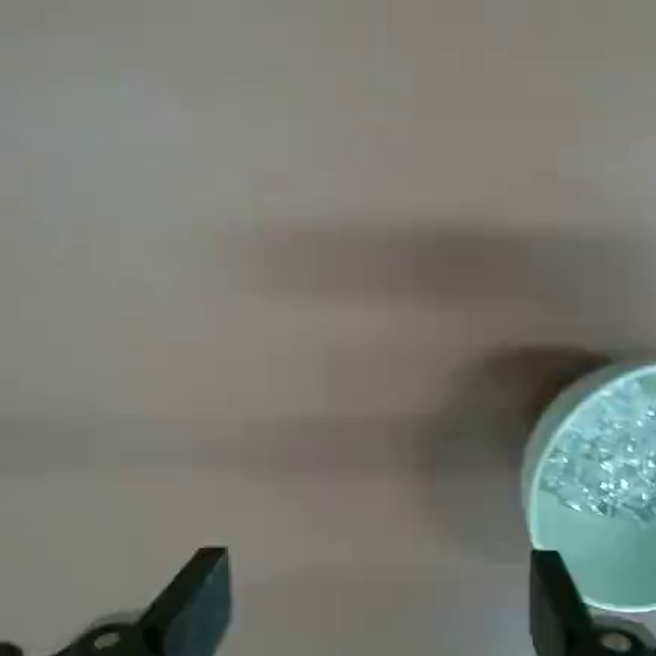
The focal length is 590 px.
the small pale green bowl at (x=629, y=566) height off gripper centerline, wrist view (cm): down by 6.3
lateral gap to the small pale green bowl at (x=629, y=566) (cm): right by 11.4
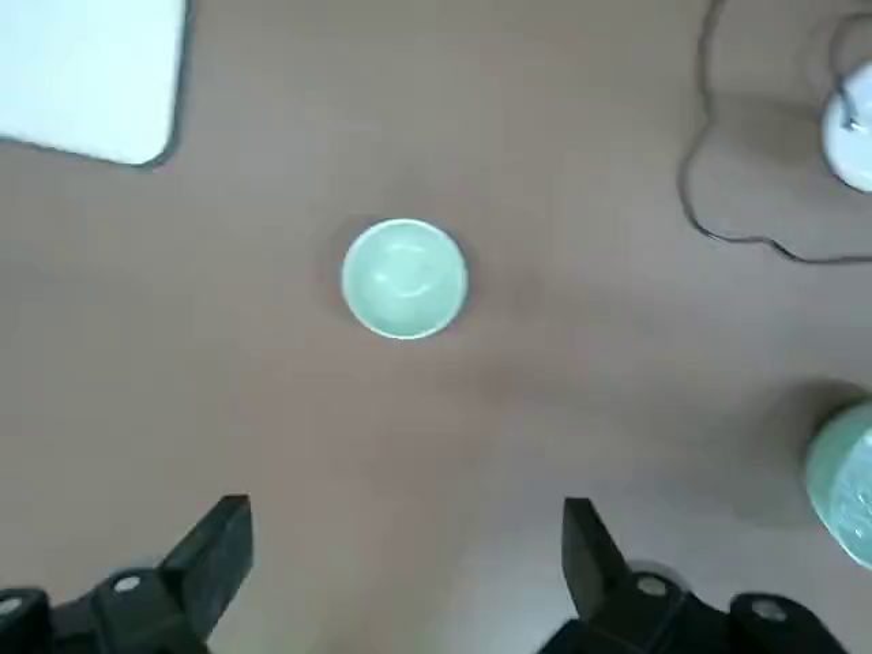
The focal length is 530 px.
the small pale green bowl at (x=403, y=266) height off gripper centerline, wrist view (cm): up by 7.1
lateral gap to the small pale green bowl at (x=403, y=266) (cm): left by 3.6
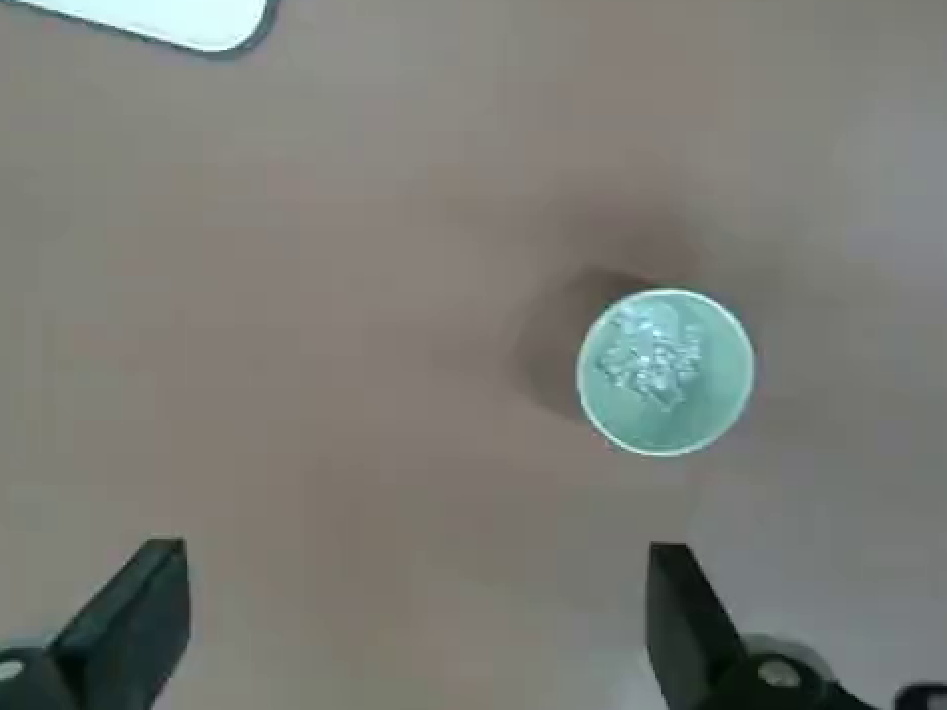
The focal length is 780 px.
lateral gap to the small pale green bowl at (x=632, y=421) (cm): right by 12.5
